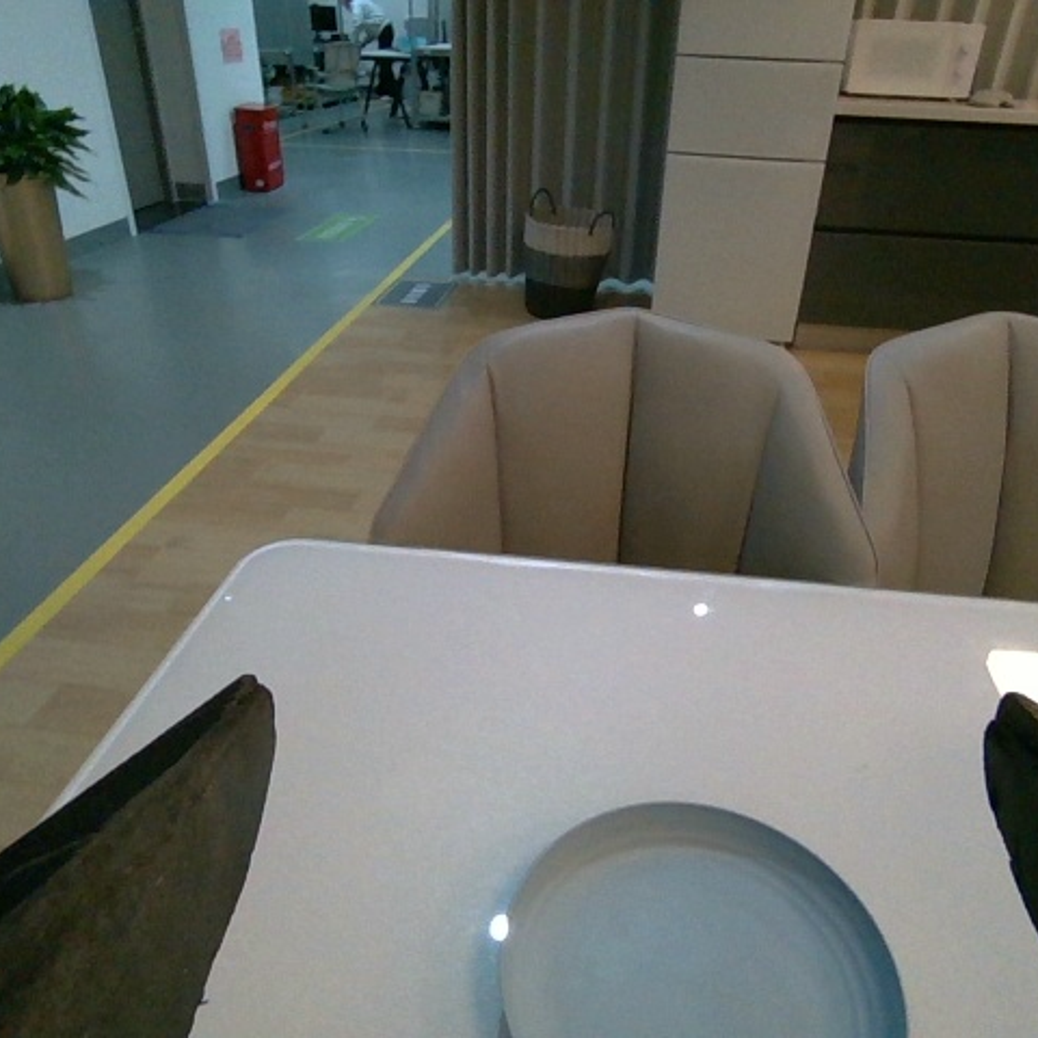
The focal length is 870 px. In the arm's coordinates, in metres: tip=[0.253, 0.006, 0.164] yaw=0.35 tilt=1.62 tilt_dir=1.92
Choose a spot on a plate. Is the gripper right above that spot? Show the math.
Plate: at (706, 928)
Spot straight below the gripper: below the image
Offset right in the image ≈ 0.088 m
Offset up in the image ≈ 0.231 m
Image right, in the arm's axes = (cos(yaw), sin(yaw)) = (cos(0.35), sin(0.35)) = (0.939, 0.343)
Image up, in the arm's axes = (-sin(yaw), cos(yaw)) = (-0.343, 0.939)
Move = offset right × image right + offset up × image up = 0.088 × (0.939, 0.343) + 0.231 × (-0.343, 0.939) = (0.003, 0.247) m
New position = tip + move = (0.253, 0.006) + (0.003, 0.247) = (0.256, 0.253) m
Length of the move = √(0.003² + 0.247²) = 0.247 m
Lined up (within 0.02 m)? 0.247 ≥ 0.02, so no
